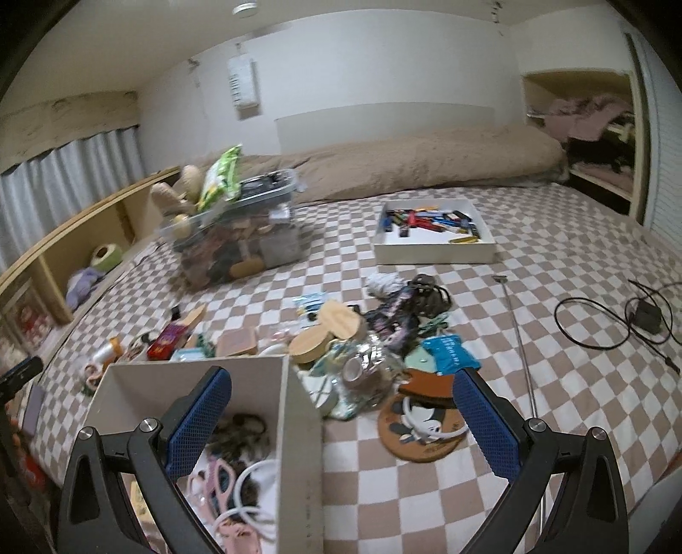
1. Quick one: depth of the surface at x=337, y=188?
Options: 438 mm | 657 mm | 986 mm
986 mm
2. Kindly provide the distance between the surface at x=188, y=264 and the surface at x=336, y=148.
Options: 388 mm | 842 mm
842 mm
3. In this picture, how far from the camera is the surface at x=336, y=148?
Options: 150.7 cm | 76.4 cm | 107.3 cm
107.3 cm
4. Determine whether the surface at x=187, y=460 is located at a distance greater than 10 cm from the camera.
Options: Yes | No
No
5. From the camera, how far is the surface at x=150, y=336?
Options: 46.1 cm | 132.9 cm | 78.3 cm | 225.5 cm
46.1 cm
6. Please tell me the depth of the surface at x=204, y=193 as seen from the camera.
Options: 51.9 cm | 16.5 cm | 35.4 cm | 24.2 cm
51.9 cm
